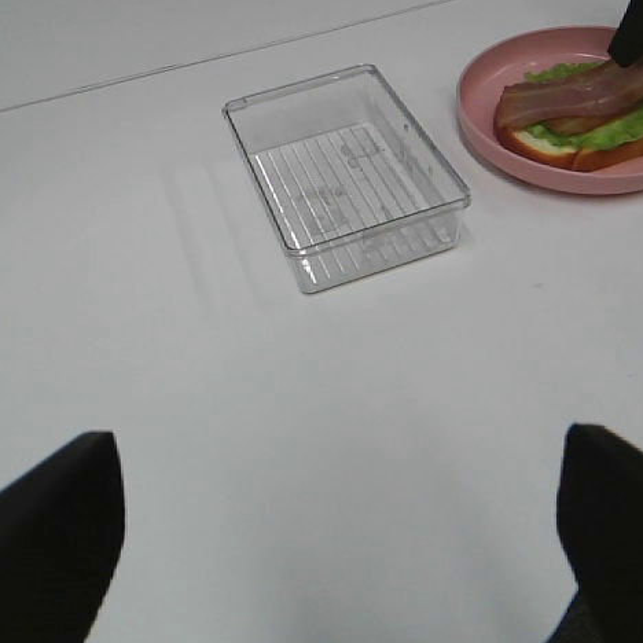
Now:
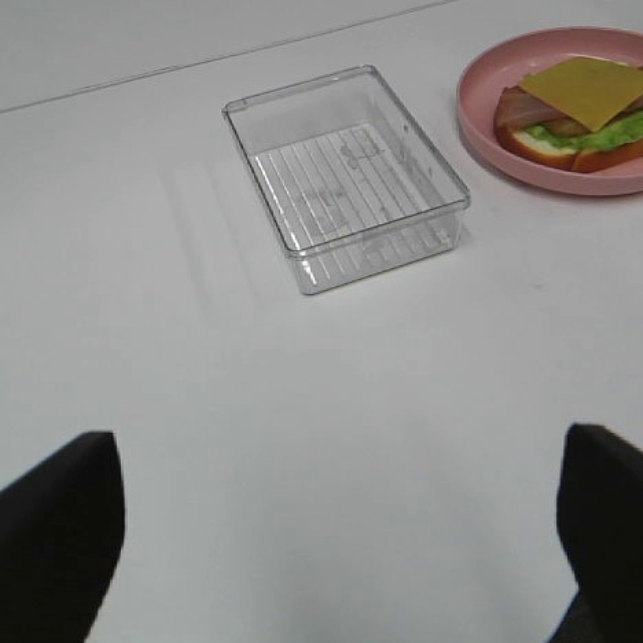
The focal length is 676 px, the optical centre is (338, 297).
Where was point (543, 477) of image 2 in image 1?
[544, 476]
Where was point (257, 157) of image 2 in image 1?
[257, 156]
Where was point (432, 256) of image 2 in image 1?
[432, 255]
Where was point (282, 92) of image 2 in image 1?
[281, 91]
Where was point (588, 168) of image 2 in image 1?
[588, 167]
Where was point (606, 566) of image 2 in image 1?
on the gripper
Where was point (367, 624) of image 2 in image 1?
[368, 623]
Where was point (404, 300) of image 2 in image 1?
[404, 299]
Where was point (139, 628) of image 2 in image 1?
[139, 628]
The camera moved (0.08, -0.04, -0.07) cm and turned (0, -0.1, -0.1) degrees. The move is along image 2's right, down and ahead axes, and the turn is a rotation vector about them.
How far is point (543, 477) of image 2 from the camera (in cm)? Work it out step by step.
In image 1: (544, 476)
Lens distortion: small
Without the rotation = (544, 476) rotated by (0, 0.1, 0.1) degrees = (545, 476)
Disparity in x = 545 - 543 = 2 px, too small to triangulate
Depth by eye ≈ 37.6 cm
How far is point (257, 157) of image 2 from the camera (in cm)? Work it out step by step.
In image 1: (257, 156)
Lens distortion: small
Without the rotation = (257, 156) rotated by (0, 0.1, 0.1) degrees = (258, 156)
Disparity in x = 258 - 257 = 1 px, too small to triangulate
Depth by eye ≈ 58.4 cm
